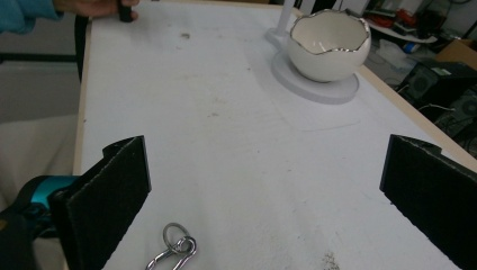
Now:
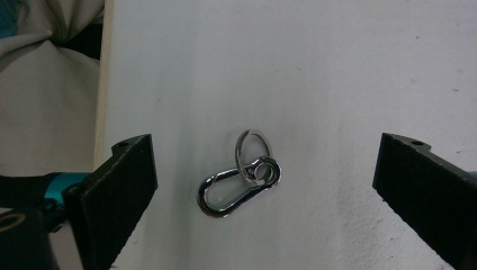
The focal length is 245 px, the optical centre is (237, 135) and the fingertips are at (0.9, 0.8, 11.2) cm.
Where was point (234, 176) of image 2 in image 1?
[167, 255]
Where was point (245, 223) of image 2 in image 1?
out of view
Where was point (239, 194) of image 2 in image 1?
[173, 266]
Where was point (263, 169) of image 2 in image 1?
[185, 246]
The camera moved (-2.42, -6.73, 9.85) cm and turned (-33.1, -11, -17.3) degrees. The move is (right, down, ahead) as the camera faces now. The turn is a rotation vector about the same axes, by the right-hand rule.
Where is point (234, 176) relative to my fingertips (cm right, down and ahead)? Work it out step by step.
Same point in image 1: (167, 255)
Lens distortion: small
With the camera's turn undone = (167, 255) rotated by (33.1, 11, 17.3) degrees = (211, 89)
Parallax in y = 89 − 176 = -87 px
Pixels from centre = 89 − 135 = -46 px
Depth = (focal length × move down − pixels from centre × move ahead) ÷ parallax = (245 × (-6.73) − (-46) × 9.85) ÷ (-87) = (-1648.85 − (-453.1)) ÷ (-87) = -1195.75 ÷ (-87) = 13.7 cm
Right of the camera = (x − centre x) × depth ÷ focal length = (234 − 237) × 13.7 ÷ 245 = -0.2 cm
Down from the camera = (y − centre y) × depth ÷ focal length = (176 − 135) × 13.7 ÷ 245 = 2.3 cm
From the fingertips = (right, down, depth) − fingertips = (-0.2, 2.3, 13.7) − (0.9, 0.8, 11.2) = (-1.1, 1.5, 2.5) cm
Between the fingers? no
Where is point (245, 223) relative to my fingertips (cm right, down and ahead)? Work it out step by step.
Same point in image 1: out of view, so can't triangulate
Depth by eye ≈ 13.8 cm
Right of the camera = (x − centre x) × depth ÷ focal length = (245 − 237) × 13.8 ÷ 245 = 0.5 cm
Down from the camera = (y − centre y) × depth ÷ focal length = (223 − 135) × 13.8 ÷ 245 = 5.0 cm
From the fingertips = (right, down, depth) − fingertips = (0.5, 5.0, 13.8) − (0.9, 0.8, 11.2) = (-0.4, 4.2, 2.6) cm
Between the fingers? no
